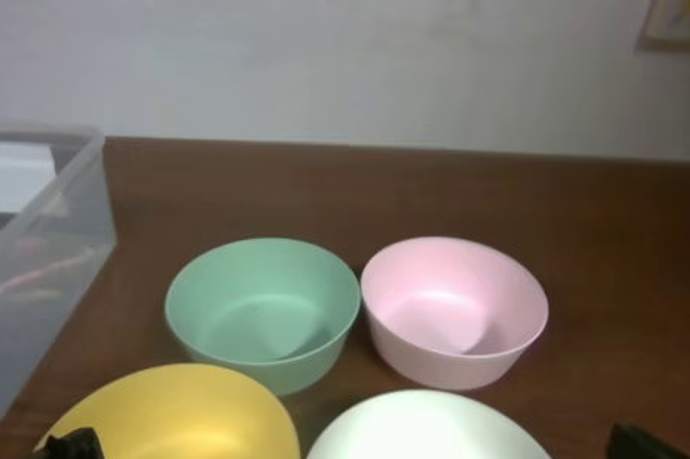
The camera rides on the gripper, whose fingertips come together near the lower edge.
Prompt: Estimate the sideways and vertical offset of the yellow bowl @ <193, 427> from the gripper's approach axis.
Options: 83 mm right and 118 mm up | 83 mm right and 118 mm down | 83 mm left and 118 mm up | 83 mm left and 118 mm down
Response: 83 mm left and 118 mm down

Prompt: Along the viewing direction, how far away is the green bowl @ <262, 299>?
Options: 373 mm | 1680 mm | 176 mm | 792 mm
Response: 373 mm

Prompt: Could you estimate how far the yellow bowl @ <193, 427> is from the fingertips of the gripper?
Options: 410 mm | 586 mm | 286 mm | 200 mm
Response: 200 mm

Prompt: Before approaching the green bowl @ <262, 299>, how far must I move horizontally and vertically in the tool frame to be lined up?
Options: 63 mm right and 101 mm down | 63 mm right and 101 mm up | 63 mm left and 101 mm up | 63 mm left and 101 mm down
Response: 63 mm left and 101 mm down

